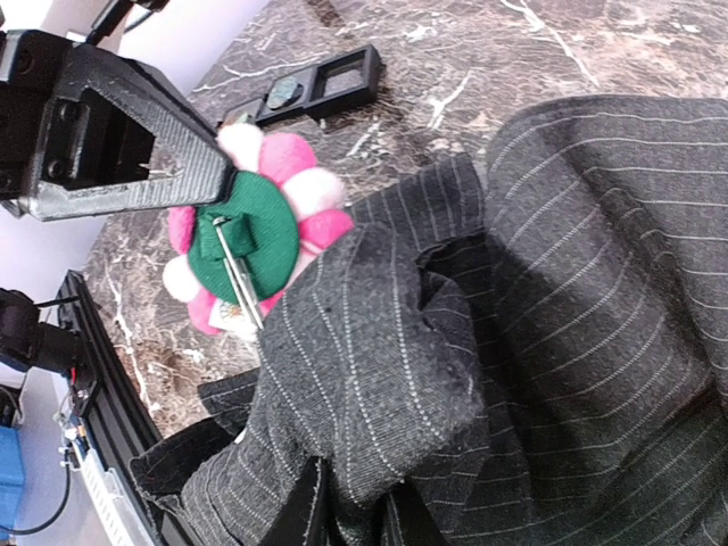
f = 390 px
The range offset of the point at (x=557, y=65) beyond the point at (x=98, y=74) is 148 millimeters.
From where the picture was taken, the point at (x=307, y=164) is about 113 millimeters away.
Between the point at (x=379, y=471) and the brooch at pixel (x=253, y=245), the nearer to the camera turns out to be the point at (x=379, y=471).
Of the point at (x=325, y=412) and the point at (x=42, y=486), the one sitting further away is the point at (x=42, y=486).
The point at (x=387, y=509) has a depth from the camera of 68 millimeters.
